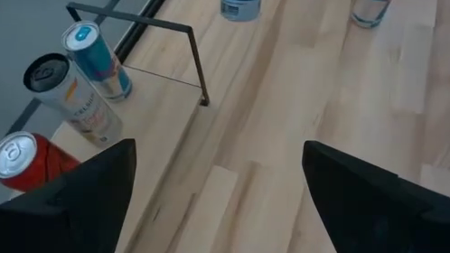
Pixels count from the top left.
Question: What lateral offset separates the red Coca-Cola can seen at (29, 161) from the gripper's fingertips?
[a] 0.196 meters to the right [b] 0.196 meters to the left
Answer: b

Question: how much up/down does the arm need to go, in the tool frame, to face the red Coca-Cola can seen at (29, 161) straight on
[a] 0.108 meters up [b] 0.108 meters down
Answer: b

